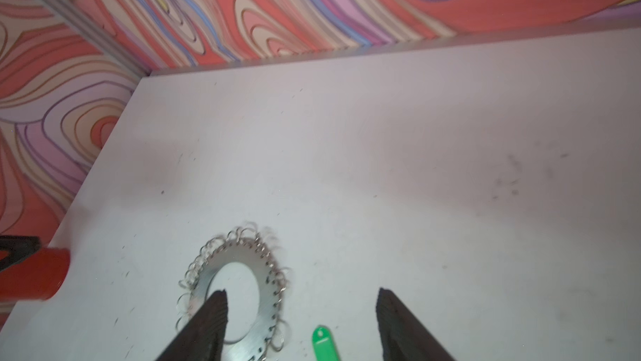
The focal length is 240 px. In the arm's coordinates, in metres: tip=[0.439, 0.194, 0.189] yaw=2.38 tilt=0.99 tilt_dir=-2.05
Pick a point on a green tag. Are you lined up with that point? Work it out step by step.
Green tag: pixel (323, 341)
Where the gripper would land, going straight down: (370, 300)
Gap right in the picture ~ -0.053 m
Gap up in the picture ~ -0.037 m
Picture right, in the arm's axes = (cos(yaw), sin(yaw)) = (cos(2.38), sin(2.38)) = (-0.724, 0.690)
Picture up, in the arm's axes = (-sin(yaw), cos(yaw)) = (-0.690, -0.724)
Move = gap right * picture right + gap up * picture up = -0.053 * (-0.724, 0.690) + (-0.037) * (-0.690, -0.724) = (0.064, -0.010) m
Target = tip + move = (0.439, 0.194) + (0.064, -0.010) = (0.503, 0.184) m
Distance to move = sqrt(0.064**2 + (-0.010)**2) = 0.065 m
Lined up (within 0.02 m)? 0.065 >= 0.02, so no
